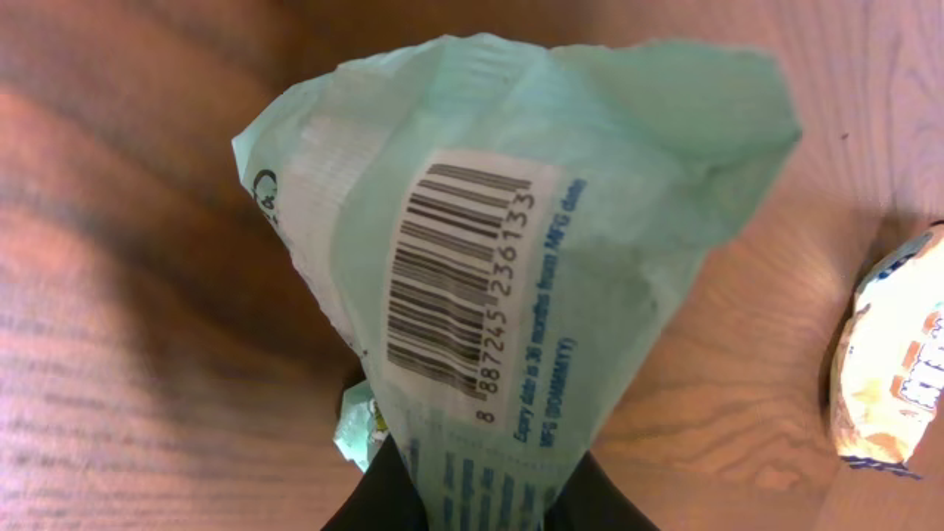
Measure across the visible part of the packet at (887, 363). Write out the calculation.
Physical size ≈ 16.6 cm
Endpoints: (882, 469), (894, 253)
Size in pixels = sqrt((894 - 882)^2 + (469 - 253)^2) = 216 px
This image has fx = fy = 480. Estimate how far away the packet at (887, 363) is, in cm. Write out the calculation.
Distance from the camera = focal length * physical size / size in pixels = 480 * 16.6 / 216 = 36.9 cm
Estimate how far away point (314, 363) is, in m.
0.11
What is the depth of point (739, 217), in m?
0.06
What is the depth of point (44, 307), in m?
0.08
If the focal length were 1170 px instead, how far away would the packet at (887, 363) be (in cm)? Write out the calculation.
Distance from the camera = focal length * physical size / size in pixels = 1170 * 16.6 / 216 = 89.9 cm
